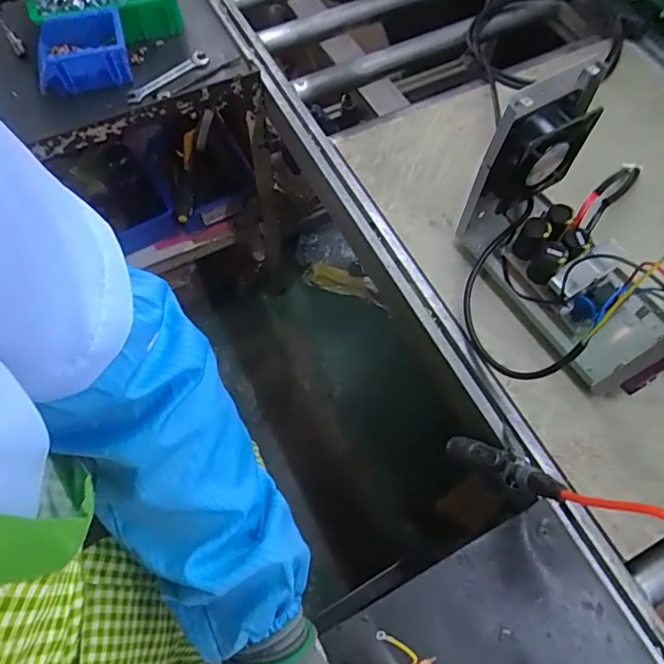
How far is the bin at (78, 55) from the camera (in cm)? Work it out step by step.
Edge pixels: (37, 51), (127, 51)
Physical size across the line of sight ≈ 15.0 cm
Apparent size = 127 − 37 = 90 px
Focal length ≈ 510 px
Depth = focal length × physical size ÷ apparent size = 510 × 15.0 ÷ 90 = 85.0 cm
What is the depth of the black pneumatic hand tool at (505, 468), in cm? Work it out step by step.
Edge pixels: (447, 441), (560, 493)
Physical size across the line of sight ≈ 14.3 cm
Apparent size = √((560 − 447)² + (493 − 441)²) = 124 px
Depth = focal length × physical size ÷ apparent size = 510 × 14.3 ÷ 124 = 58.8 cm
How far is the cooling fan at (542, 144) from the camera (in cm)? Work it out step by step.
Edge pixels: (576, 89), (503, 213)
Physical size across the line of sight ≈ 17.8 cm
Apparent size = √((576 − 503)² + (213 − 89)²) = 144 px
Depth = focal length × physical size ÷ apparent size = 510 × 17.8 ÷ 144 = 63.0 cm
